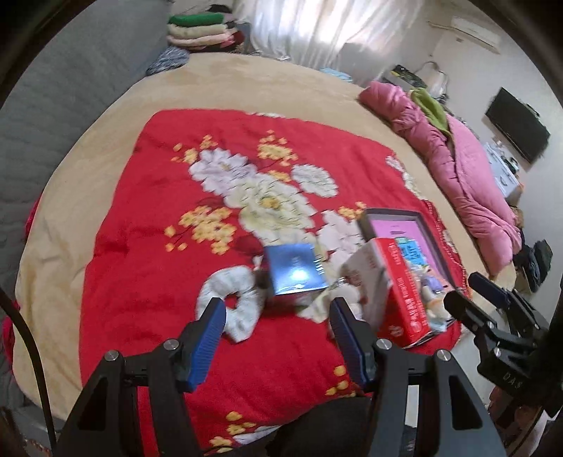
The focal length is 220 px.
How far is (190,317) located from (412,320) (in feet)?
1.035

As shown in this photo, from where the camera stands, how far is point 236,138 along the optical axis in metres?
0.492

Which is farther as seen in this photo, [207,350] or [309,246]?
[309,246]

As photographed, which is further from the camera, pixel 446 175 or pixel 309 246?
pixel 446 175

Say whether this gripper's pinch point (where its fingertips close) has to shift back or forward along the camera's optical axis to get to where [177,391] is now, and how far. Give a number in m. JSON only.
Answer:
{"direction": "back", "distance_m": 0.077}

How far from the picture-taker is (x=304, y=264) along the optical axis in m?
0.297

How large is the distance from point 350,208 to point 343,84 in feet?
4.603

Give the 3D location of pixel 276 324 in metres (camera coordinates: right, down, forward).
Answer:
(-0.005, 0.116, 0.305)

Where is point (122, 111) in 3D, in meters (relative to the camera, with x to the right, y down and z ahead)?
(-0.525, -0.449, 0.475)

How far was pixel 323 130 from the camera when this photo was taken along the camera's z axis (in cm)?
62.1

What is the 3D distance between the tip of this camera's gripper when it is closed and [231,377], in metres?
0.190

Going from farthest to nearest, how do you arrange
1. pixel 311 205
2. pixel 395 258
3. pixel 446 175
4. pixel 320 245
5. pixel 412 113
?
1. pixel 412 113
2. pixel 446 175
3. pixel 311 205
4. pixel 320 245
5. pixel 395 258

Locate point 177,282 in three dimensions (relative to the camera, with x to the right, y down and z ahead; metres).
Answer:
(-0.147, 0.053, 0.285)

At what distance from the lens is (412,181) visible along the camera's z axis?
0.631 metres

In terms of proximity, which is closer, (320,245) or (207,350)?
(207,350)

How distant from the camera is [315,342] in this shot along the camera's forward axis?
0.299 metres

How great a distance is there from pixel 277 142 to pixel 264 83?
1.843 ft

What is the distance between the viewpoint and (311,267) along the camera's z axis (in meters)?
0.297

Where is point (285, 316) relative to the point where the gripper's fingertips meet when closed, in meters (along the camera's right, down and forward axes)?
(0.009, 0.073, 0.185)

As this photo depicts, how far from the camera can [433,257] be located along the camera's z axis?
46.8cm

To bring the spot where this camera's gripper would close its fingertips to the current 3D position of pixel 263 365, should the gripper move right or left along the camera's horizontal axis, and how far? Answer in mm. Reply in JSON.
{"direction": "left", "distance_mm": 22}

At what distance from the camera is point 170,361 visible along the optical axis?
0.216 ft

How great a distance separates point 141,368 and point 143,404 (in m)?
0.233

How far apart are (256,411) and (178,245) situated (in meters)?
0.272

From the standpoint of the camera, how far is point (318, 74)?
47.90 inches

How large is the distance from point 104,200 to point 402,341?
0.565 m

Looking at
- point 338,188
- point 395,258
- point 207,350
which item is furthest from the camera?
point 338,188
